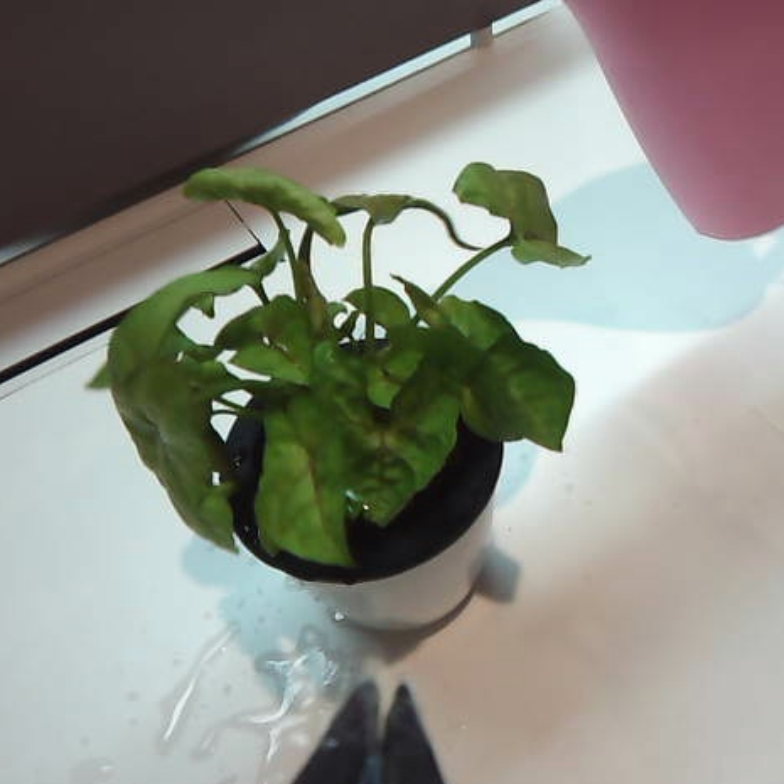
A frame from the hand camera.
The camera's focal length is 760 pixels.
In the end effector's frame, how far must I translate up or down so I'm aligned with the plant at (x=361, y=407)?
5.3 centimetres down
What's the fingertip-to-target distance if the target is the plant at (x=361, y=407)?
18.4 centimetres
